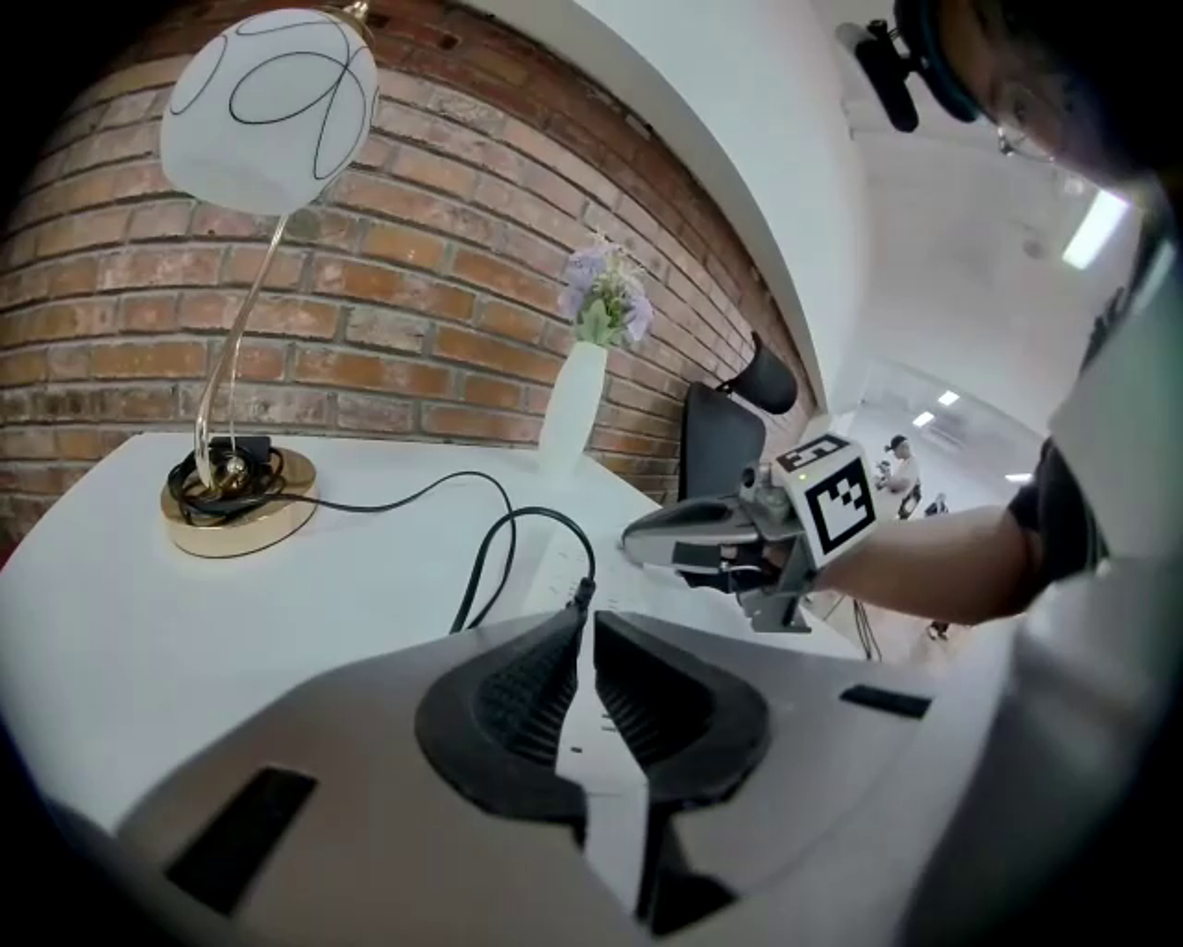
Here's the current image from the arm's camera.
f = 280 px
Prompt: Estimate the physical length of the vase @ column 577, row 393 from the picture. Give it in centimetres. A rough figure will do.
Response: ~21 cm.

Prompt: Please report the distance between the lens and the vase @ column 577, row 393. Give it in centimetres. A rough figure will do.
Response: ~39 cm.

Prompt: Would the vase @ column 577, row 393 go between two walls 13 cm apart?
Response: Yes.

